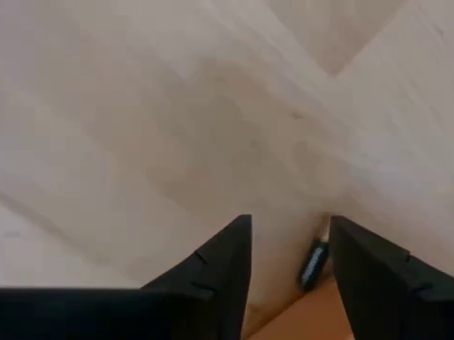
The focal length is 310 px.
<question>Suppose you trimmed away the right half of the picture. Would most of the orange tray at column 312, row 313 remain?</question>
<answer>No</answer>
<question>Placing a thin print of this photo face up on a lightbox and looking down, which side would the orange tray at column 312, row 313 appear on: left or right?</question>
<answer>Right</answer>
